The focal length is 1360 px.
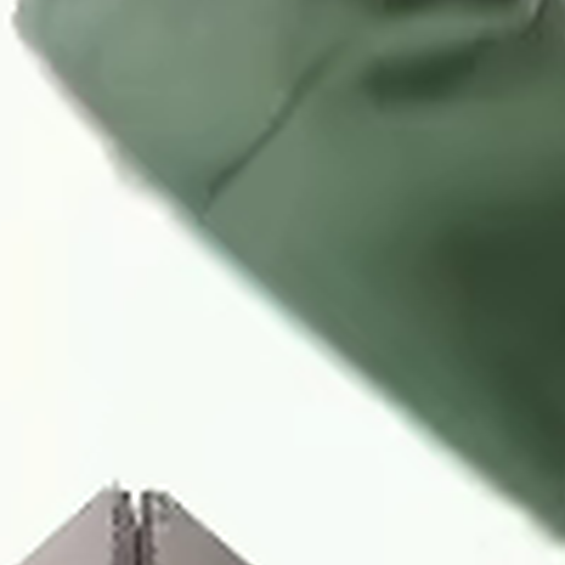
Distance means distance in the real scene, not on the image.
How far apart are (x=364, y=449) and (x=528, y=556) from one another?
0.272 ft

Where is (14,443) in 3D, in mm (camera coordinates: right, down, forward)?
(-80, 48, 399)

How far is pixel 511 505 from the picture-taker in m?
0.493

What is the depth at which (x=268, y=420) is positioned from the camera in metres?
0.443

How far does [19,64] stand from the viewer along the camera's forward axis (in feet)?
1.318

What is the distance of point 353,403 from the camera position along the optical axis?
460 millimetres

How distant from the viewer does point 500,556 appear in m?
0.491

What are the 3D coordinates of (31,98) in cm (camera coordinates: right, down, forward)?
(-7.5, -5.5, 40.3)

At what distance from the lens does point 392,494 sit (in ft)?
1.536

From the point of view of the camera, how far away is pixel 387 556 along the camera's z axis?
1.532 feet

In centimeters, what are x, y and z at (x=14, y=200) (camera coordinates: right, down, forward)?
(-8.0, -2.5, 40.0)

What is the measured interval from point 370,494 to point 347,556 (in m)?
0.022

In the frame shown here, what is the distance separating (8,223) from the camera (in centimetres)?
39.9

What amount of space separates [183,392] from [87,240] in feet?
0.190

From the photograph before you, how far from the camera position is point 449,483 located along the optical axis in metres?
0.481
